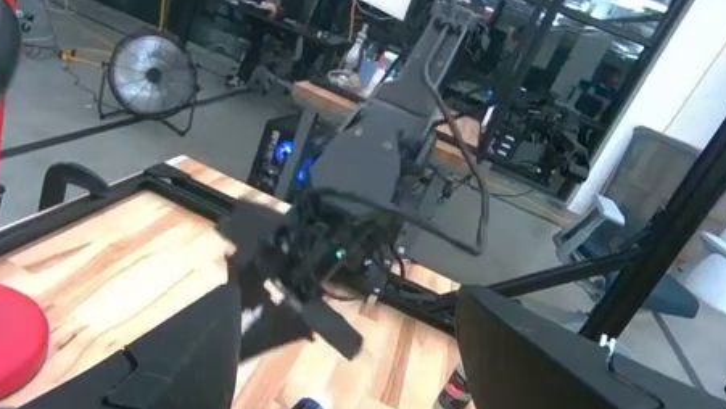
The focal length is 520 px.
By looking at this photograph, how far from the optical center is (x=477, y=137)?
2328 mm

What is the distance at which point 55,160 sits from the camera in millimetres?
2483

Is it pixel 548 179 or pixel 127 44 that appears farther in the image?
pixel 127 44

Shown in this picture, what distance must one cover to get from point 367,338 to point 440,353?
0.376 feet

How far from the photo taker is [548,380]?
0.08m

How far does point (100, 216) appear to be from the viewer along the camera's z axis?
0.72m

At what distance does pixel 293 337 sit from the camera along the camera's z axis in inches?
17.63

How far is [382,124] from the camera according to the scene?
1.308 feet

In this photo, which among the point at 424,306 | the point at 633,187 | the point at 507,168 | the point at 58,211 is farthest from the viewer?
the point at 633,187

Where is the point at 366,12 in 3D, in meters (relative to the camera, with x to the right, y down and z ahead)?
(0.009, -0.824, 2.260)

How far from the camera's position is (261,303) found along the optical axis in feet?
1.43

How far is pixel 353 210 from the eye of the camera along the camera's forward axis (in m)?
0.40

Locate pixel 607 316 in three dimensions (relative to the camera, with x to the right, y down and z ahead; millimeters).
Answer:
(339, 157, 757)

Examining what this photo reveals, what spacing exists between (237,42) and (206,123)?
1103mm

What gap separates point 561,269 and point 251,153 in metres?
3.04

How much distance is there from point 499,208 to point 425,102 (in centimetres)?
396.2

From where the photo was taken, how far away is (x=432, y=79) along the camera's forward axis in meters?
0.53

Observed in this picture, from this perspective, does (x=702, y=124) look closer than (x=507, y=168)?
No

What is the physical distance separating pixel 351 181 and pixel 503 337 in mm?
302

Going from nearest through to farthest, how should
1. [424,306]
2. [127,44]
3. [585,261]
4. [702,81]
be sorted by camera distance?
[585,261], [424,306], [127,44], [702,81]

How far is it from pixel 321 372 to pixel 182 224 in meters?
0.34

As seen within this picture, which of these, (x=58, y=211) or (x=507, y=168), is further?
(x=507, y=168)

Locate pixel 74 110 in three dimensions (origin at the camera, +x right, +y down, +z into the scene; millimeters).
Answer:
(-1789, -586, 3079)
